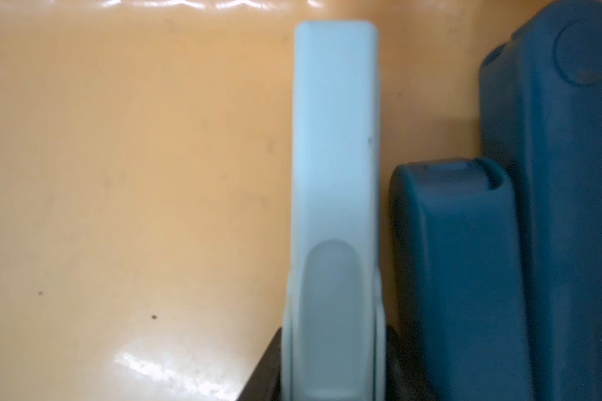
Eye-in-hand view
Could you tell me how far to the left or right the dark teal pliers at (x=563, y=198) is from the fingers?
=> Right by 2 in
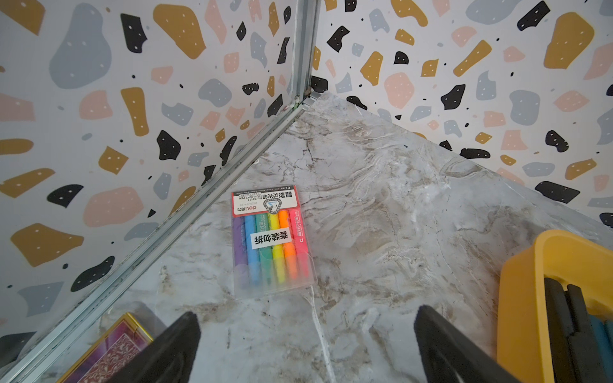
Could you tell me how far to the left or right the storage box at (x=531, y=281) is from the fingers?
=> Right by 9 in
